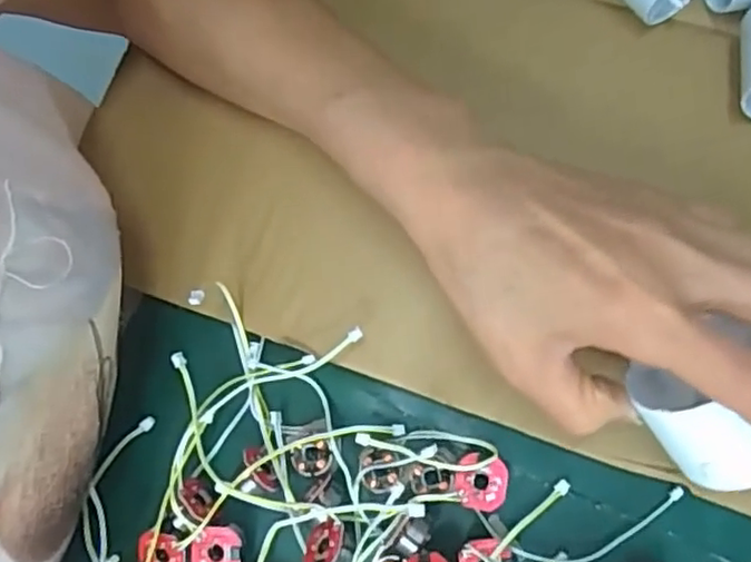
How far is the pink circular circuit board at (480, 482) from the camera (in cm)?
25.9
